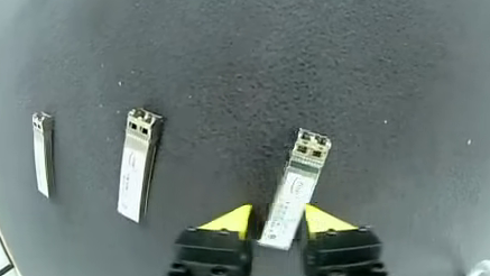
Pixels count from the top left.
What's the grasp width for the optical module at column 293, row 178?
1.5 cm.
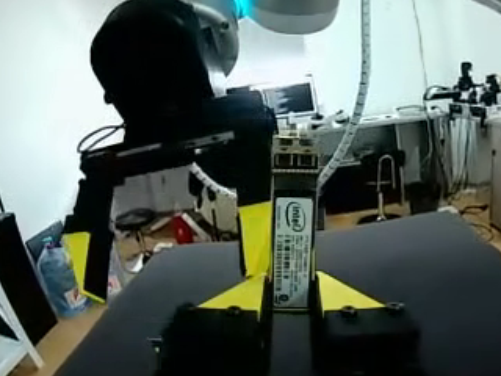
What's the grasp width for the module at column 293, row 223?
1.3 cm.
